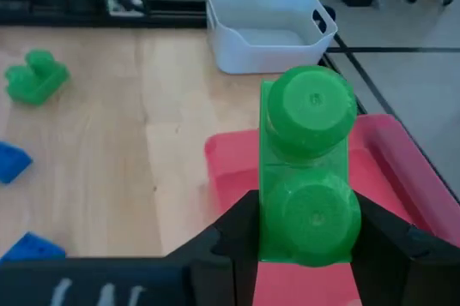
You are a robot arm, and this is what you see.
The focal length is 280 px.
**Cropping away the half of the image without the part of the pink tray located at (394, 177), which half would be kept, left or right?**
Right.

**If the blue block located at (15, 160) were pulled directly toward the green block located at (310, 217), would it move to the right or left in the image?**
Right.

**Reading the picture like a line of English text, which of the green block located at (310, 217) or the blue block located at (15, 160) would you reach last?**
The green block.

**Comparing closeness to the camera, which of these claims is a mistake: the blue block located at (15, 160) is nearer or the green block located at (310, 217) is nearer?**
The blue block is nearer.

